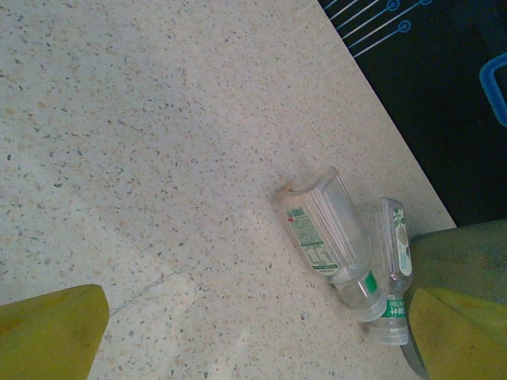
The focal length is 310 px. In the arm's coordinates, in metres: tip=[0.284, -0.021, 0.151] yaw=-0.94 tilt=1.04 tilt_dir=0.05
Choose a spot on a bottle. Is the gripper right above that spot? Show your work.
Bottle: pixel (314, 206)
Spot straight below the gripper: (104, 297)
Offset right in the image ~ 0.151 m
Offset up in the image ~ 0.078 m
Image right, in the arm's axes = (cos(yaw), sin(yaw)) = (cos(-0.94), sin(-0.94)) = (0.590, -0.808)
Image up, in the arm's axes = (-sin(yaw), cos(yaw)) = (0.808, 0.590)
Move = offset right * image right + offset up * image up = 0.151 * (0.590, -0.808) + 0.078 * (0.808, 0.590) = (0.152, -0.076) m
Goal = tip + move = (0.284, -0.021) + (0.152, -0.076) = (0.436, -0.097) m
Length of the move = sqrt(0.152**2 + (-0.076)**2) = 0.170 m
Lined up (within 0.02 m)? 0.170 >= 0.02, so no
